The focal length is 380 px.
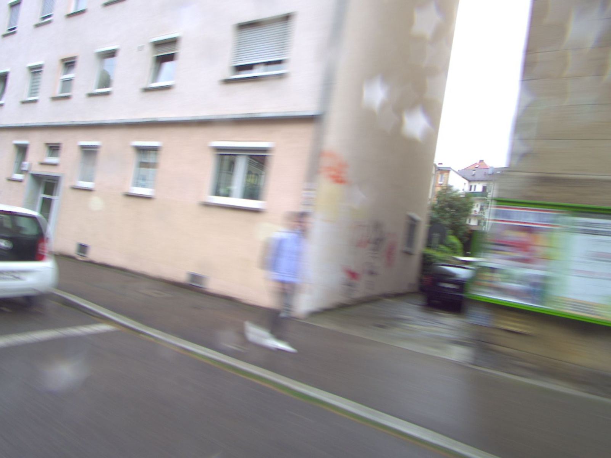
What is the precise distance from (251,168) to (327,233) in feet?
7.42

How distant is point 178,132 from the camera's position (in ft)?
30.1

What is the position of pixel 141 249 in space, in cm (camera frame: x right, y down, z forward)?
(-415, 51, 932)

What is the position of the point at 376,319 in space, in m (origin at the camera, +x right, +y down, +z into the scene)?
(1.56, 1.93, 8.39)

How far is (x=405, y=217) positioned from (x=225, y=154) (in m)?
6.93

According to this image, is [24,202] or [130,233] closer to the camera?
[130,233]

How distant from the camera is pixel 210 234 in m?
8.28

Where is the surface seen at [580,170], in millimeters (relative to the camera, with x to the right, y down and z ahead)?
(3685, -759, 5255)

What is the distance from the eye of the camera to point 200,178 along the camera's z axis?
8.60 meters

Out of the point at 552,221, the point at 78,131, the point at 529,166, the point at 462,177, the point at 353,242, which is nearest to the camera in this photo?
the point at 552,221

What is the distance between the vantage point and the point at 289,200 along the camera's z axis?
7.42 metres

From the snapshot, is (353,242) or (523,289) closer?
(523,289)

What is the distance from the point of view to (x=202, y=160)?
862cm

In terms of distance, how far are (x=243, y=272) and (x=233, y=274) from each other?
0.89 feet

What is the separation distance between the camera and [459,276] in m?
11.7

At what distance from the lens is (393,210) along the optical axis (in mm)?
11536

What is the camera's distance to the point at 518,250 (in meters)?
5.29

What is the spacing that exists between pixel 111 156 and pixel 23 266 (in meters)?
5.91

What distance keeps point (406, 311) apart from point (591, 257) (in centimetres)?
564

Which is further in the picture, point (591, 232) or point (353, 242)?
point (353, 242)

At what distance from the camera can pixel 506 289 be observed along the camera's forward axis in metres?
5.29

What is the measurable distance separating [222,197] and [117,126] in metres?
4.20

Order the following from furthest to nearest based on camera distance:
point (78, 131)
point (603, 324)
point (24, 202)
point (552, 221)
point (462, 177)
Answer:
point (462, 177)
point (24, 202)
point (78, 131)
point (552, 221)
point (603, 324)
